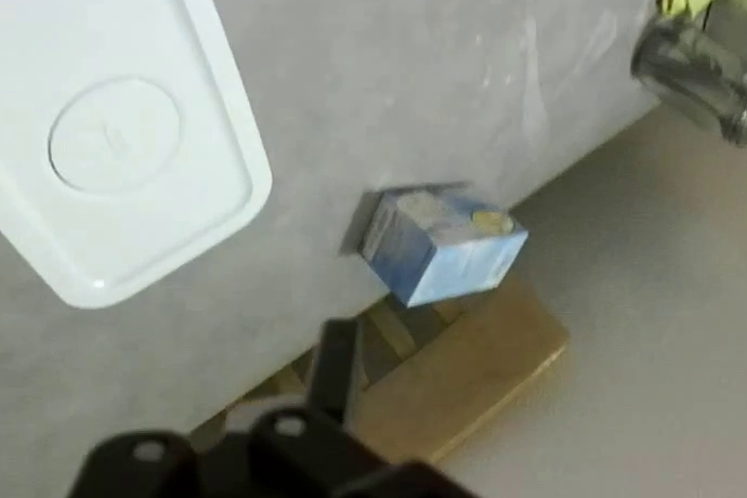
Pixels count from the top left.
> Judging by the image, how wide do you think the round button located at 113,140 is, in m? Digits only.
0.048
